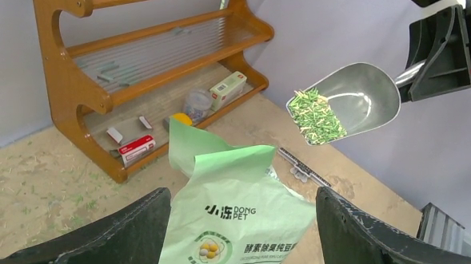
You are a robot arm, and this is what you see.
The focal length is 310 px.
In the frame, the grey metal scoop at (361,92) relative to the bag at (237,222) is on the right.
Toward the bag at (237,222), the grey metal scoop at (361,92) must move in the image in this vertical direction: down.
